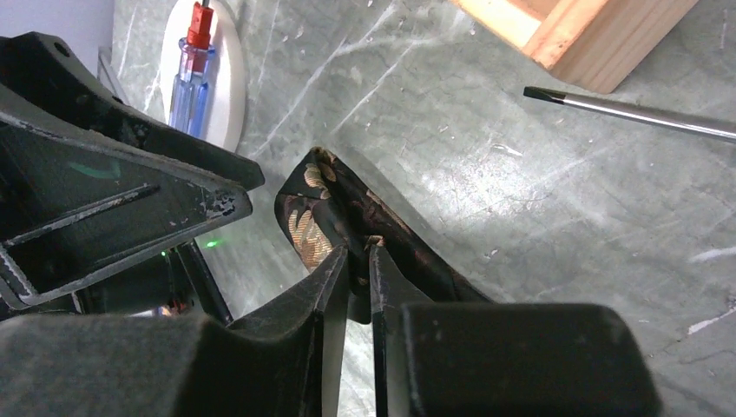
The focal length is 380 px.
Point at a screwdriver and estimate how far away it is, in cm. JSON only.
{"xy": [198, 51], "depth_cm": 22.3}
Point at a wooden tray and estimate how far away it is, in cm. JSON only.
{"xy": [588, 38], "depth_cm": 6.6}
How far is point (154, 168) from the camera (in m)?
0.145
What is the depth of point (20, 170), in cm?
13.4
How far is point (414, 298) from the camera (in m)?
0.090
